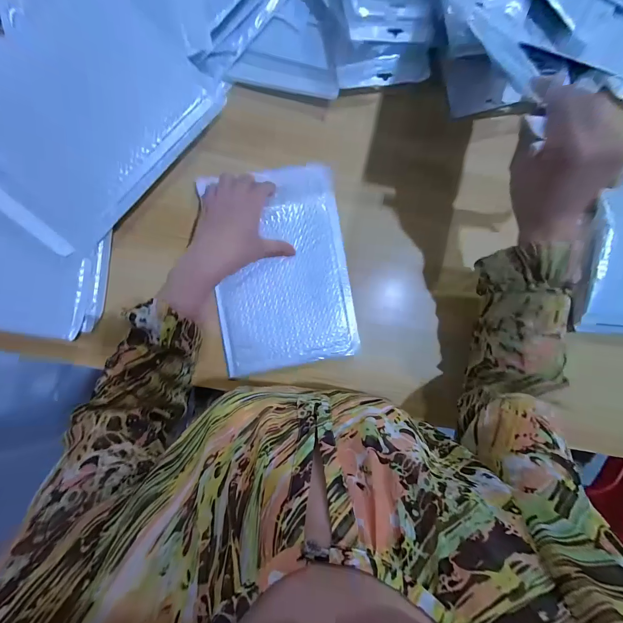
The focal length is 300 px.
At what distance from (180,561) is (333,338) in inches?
10.93

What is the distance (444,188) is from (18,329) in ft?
2.376

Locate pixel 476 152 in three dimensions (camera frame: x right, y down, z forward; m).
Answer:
(0.234, -0.225, 0.419)

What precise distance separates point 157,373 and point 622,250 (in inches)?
27.68

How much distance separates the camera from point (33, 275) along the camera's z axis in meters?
0.489

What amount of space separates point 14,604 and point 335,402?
0.226 meters

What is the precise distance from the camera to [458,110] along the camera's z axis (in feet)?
1.388

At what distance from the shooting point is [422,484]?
0.199 metres

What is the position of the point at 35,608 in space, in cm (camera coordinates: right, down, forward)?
(-12.9, 13.9, 13.8)

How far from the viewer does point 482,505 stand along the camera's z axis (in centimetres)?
19.4

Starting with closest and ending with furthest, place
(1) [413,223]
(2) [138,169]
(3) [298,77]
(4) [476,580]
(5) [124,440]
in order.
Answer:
(4) [476,580] < (5) [124,440] < (2) [138,169] < (3) [298,77] < (1) [413,223]

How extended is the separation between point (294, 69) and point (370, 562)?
53.2 cm

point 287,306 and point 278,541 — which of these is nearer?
point 278,541

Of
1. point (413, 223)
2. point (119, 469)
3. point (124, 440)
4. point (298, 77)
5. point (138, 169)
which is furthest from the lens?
point (413, 223)

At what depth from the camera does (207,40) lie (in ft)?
1.158

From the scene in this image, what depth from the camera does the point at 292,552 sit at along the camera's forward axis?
0.507 ft

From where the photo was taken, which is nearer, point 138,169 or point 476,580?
point 476,580

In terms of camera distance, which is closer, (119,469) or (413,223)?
(119,469)

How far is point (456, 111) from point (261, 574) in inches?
21.76

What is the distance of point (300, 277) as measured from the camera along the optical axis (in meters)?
0.400

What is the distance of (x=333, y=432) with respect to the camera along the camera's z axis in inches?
9.54

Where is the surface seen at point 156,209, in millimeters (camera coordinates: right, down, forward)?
(-209, -137, 398)

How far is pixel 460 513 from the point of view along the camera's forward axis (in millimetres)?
189
